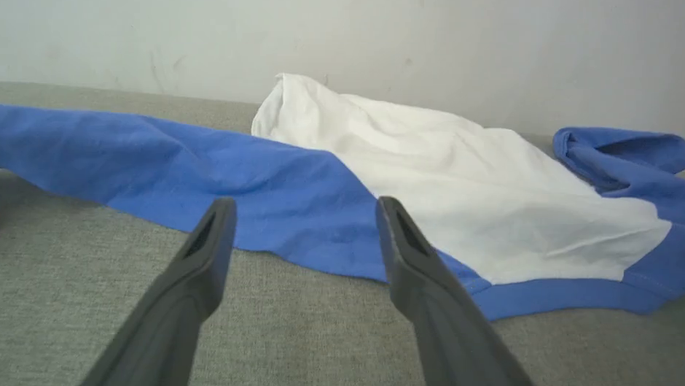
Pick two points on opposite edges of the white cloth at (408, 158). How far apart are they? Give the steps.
Actual span ~ 32.0 cm
Endpoints: (274, 88), (624, 270)
Span in the image = sqrt((624 - 274)**2 + (270 - 88)**2) = 394 px
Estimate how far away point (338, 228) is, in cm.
23.6
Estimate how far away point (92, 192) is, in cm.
22.7
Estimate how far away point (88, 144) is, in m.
0.21
